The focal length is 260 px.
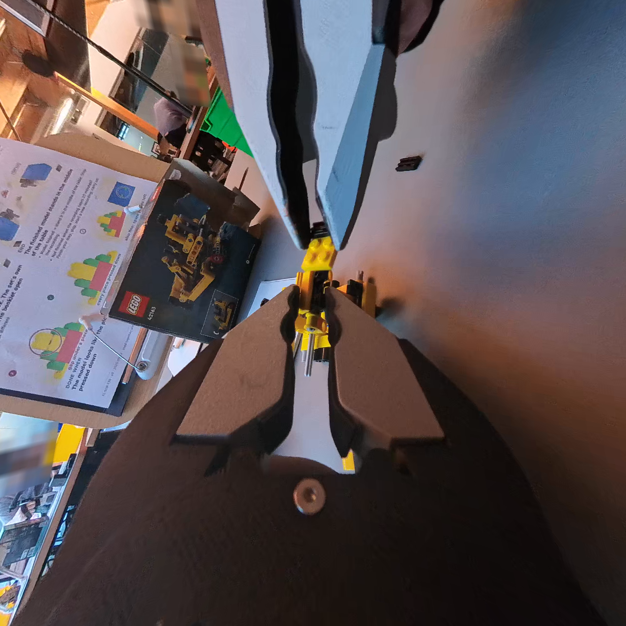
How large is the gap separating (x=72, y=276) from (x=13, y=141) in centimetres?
19.5

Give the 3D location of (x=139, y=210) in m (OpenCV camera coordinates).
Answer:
(-0.221, -0.131, 0.336)

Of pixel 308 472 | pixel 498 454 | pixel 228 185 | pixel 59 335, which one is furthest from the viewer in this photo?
pixel 228 185

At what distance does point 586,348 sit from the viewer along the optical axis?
3.36 inches

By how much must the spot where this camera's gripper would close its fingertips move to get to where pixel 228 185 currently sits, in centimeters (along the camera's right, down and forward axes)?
(-20.4, -29.1, 47.8)

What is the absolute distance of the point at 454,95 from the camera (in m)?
0.165

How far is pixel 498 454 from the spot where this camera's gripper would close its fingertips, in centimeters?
11.2

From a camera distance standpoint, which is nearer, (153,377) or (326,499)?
(326,499)

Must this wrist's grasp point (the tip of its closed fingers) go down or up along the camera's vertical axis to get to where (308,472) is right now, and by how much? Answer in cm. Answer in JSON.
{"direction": "down", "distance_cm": 10.6}

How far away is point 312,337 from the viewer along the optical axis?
0.153 meters

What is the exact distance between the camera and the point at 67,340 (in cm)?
29.6

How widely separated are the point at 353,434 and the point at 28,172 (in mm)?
485

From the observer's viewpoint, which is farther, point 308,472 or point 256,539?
point 308,472

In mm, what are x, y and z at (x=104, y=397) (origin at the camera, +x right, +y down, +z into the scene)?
(-230, 93, 290)

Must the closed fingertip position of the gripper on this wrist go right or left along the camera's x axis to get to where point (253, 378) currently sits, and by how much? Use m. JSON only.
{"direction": "left", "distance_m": 0.018}

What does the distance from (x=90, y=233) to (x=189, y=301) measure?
172mm

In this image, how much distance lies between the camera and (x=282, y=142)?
4.22 inches

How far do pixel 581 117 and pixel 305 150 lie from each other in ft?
0.381

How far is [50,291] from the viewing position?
0.302 metres

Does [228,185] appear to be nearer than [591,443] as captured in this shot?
No

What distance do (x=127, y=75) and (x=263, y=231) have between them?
7.198 m

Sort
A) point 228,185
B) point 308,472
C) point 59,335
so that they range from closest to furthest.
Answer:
point 308,472 < point 59,335 < point 228,185

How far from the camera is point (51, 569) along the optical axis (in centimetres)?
4.5

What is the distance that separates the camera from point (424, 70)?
0.643 ft

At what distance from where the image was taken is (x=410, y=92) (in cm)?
20.0

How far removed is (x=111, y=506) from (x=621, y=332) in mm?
141

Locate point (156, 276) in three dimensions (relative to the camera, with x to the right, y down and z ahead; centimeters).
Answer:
(-15.2, -3.5, 25.4)
